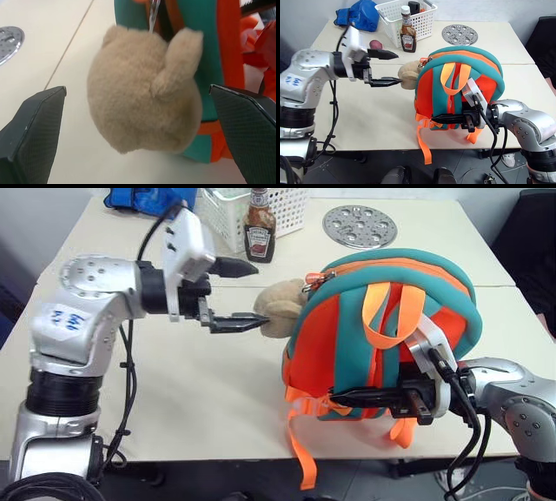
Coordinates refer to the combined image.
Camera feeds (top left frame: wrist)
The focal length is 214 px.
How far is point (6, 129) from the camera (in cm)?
6.4
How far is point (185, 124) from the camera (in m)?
0.103
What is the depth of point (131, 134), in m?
0.110
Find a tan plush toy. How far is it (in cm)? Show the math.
Pixel: (143, 92)
Edge pixels: (143, 149), (145, 30)
Apparent size = √((145 − 143)² + (149 − 30)²) = 119 px
True size ≈ 6.2 cm
Distance = focal length × true size / apparent size = 214 × 6.2 / 119 = 11.1 cm
